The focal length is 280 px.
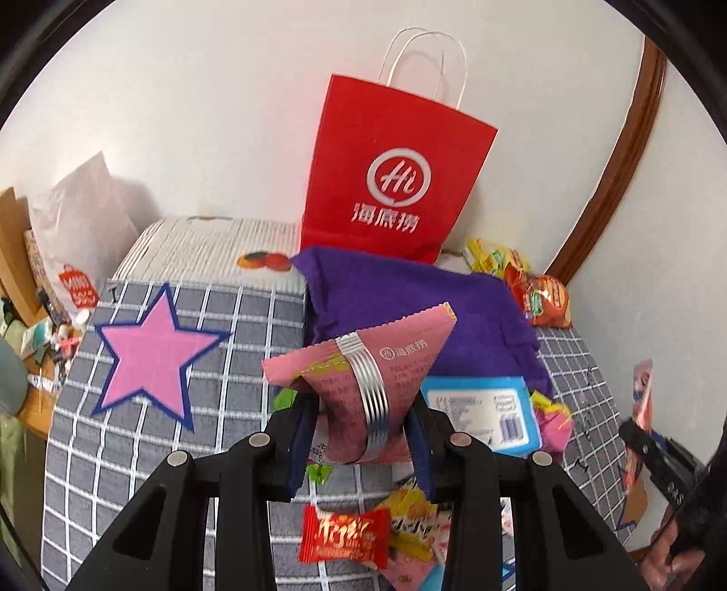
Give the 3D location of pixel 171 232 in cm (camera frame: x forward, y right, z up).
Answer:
(38.1, -31.5, 13.9)

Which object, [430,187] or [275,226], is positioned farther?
[275,226]

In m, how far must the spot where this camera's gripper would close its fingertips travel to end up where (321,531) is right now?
0.148

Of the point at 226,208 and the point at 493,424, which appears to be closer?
the point at 493,424

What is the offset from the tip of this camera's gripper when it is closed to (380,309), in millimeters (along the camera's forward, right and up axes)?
(248, 31, 43)

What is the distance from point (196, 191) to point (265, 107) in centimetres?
19.2

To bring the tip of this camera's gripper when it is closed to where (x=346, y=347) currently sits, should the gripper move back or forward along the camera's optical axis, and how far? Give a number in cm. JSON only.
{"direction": "back", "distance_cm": 2.2}

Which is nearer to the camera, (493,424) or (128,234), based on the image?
(493,424)

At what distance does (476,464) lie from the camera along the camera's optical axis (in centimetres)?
6.2

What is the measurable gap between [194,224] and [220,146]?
0.467 ft

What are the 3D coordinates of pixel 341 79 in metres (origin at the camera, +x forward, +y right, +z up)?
(0.227, -0.018, 0.260)

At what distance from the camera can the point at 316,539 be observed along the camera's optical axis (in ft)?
0.559

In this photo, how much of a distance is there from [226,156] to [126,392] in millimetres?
378

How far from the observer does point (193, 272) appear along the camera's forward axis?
340mm

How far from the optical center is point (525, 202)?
1.673 ft

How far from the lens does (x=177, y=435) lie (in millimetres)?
203

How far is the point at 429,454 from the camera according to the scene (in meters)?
0.071

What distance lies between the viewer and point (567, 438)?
0.214m

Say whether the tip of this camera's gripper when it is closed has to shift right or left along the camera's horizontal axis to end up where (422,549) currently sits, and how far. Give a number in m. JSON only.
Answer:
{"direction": "right", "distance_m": 0.051}

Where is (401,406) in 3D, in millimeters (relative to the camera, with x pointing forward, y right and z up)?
(99, 16, -34)

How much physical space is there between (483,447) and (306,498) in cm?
19.6

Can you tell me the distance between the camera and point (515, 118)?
36.2cm

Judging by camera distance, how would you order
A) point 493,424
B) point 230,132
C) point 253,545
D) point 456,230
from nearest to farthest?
point 253,545, point 493,424, point 230,132, point 456,230

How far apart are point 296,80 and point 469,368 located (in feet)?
1.587

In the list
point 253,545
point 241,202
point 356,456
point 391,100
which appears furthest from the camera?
point 241,202

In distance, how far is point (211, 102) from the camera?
0.291 m

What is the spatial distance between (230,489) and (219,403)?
0.711 ft
